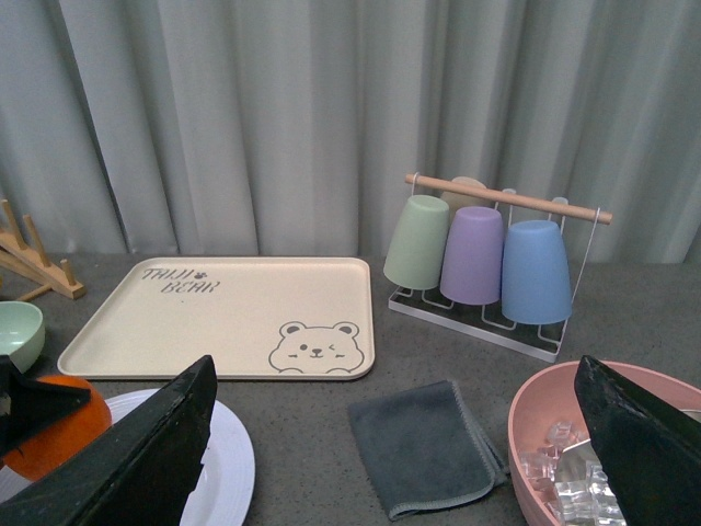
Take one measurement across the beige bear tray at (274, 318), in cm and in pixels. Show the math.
Real size ~ 39.0 cm
Edges: (91, 318), (371, 318)
Size in pixels = 371 - 91 = 280 px
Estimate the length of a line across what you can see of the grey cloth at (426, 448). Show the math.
Real size ~ 12.1 cm
Edges: (365, 464), (484, 434)
Size in pixels = sqrt((484 - 365)**2 + (464 - 434)**2) = 123 px
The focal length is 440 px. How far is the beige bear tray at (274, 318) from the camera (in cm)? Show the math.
Distance = focal length * real size / size in pixels = 440 * 39.0 / 280 = 61.3 cm
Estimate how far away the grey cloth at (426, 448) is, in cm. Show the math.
Distance = focal length * real size / size in pixels = 440 * 12.1 / 123 = 43.3 cm
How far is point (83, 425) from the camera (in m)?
0.309
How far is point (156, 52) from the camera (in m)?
0.619
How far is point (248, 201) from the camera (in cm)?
72.8
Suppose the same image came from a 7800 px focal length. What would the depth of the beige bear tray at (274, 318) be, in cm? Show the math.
Distance = focal length * real size / size in pixels = 7800 * 39.0 / 280 = 1086.4 cm
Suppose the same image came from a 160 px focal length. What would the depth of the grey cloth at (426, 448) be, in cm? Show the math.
Distance = focal length * real size / size in pixels = 160 * 12.1 / 123 = 15.7 cm
